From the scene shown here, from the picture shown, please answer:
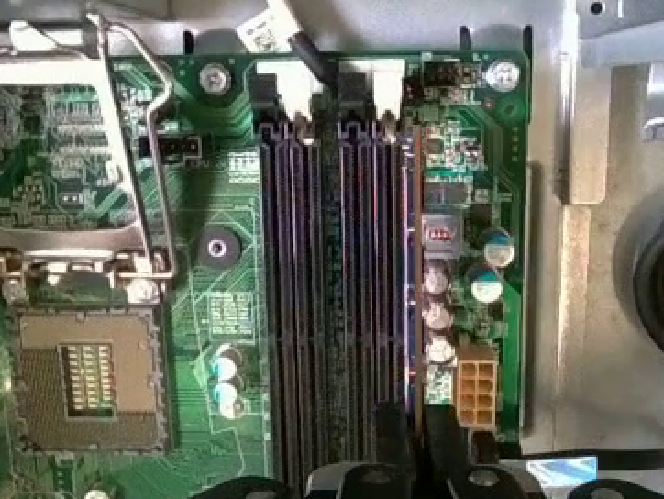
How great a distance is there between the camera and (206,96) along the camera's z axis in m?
0.184

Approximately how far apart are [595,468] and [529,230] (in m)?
0.064

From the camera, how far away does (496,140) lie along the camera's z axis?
182 millimetres

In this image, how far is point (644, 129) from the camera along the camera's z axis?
179 mm

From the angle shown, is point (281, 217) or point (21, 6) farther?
point (281, 217)

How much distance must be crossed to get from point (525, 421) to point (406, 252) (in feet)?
0.219

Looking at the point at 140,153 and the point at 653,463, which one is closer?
the point at 140,153

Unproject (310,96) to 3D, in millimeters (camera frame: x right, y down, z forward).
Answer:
(-5, -36, 169)

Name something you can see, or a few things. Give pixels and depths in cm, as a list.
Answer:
- square metal processor socket (52, 177): 19.2 cm

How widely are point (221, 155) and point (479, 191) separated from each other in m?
0.067

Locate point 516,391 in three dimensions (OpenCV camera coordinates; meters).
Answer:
(0.050, 0.039, 0.197)

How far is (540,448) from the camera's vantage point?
0.691ft

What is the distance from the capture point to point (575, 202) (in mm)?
187

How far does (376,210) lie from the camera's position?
18.2 cm

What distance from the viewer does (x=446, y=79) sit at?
17.7 cm

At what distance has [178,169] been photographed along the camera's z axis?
189mm

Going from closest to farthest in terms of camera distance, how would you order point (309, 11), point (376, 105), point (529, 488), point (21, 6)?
point (529, 488)
point (21, 6)
point (376, 105)
point (309, 11)
